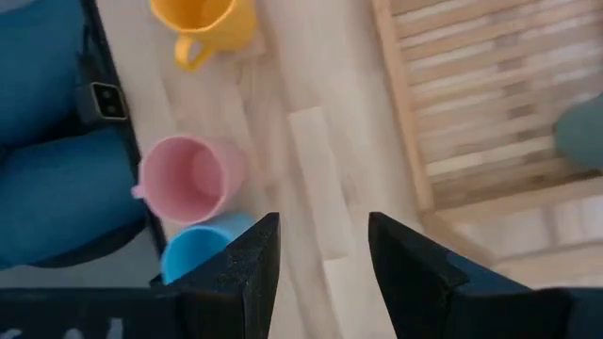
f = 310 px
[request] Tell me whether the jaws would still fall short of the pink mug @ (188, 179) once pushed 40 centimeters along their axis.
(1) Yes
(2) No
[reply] 2
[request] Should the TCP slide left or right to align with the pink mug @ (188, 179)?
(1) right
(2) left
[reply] 2
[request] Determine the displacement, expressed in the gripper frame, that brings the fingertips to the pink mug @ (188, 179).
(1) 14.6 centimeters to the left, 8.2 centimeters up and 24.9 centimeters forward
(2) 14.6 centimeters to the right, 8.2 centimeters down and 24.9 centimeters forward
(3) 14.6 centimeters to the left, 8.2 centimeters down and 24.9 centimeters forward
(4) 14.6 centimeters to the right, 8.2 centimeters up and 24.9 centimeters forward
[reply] 3
